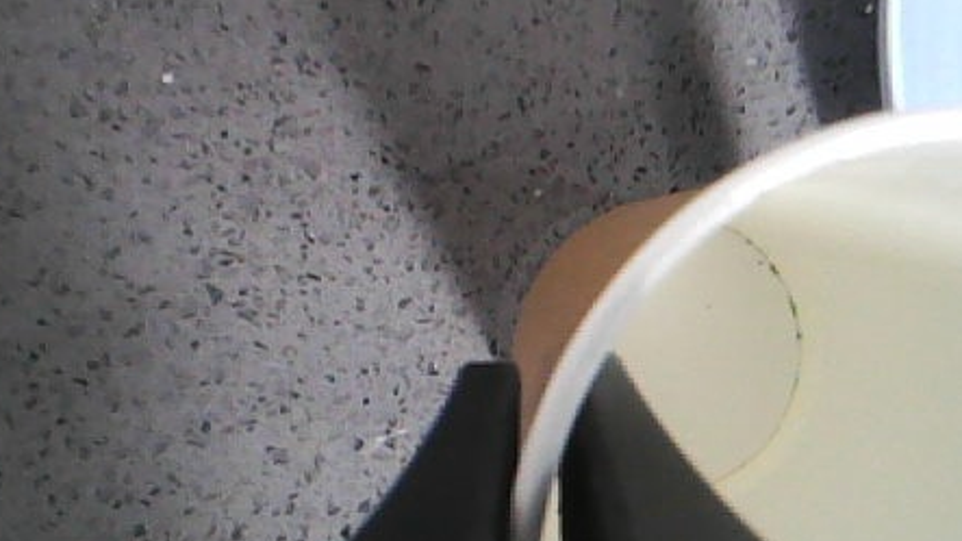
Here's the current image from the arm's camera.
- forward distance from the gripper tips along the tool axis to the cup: 4 cm
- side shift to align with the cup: Right by 6 cm
